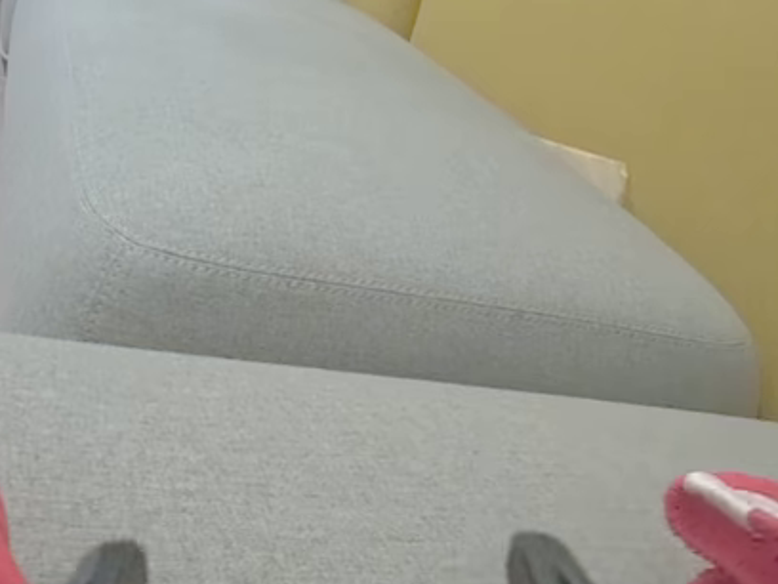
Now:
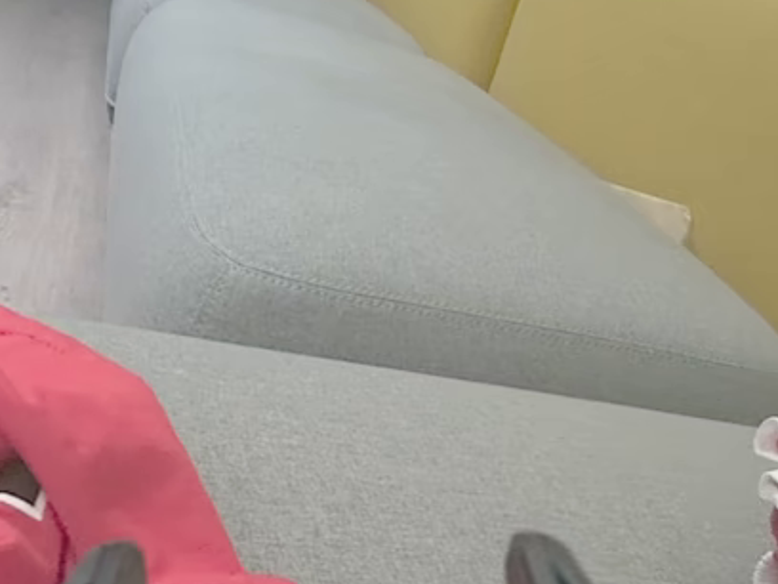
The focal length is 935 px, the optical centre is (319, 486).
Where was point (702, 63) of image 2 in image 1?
[635, 8]
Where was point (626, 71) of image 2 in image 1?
[554, 17]
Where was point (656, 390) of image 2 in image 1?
[603, 368]
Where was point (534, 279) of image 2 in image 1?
[469, 250]
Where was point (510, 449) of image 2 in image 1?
[455, 473]
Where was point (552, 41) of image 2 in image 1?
out of view
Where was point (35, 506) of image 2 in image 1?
out of view
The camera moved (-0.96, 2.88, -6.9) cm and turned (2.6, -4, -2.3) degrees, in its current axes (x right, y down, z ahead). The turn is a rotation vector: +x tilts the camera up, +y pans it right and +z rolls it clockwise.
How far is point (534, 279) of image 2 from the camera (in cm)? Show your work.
Same point in image 1: (469, 250)
Lens distortion: small
Corrected for the turn = (469, 250) rotated by (-2.6, 4, 2.3) degrees = (544, 299)
Disparity in y = 299 - 279 = 20 px
Pixels from centre = 299 - 486 = -187 px
Depth = (focal length * move down - pixels from centre * move ahead) / disparity = (935 * 2.88 - (-187) * (-6.9)) / 20 = (2692.8 - 1290.3) / 20 = 1402.5 / 20 = 70.1 cm
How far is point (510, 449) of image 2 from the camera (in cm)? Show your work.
Same point in image 1: (455, 473)
Lens distortion: small
Corrected for the turn = (455, 473) rotated by (-2.6, 4, 2.3) degrees = (522, 522)
Disparity in y = 522 - 449 = 73 px
Pixels from centre = 522 - 486 = 36 px
Depth = (focal length * move down - pixels from centre * move ahead) / disparity = (935 * 2.88 - 36 * (-6.9)) / 73 = (2692.8 - (-248.4)) / 73 = 2941.2 / 73 = 40.3 cm
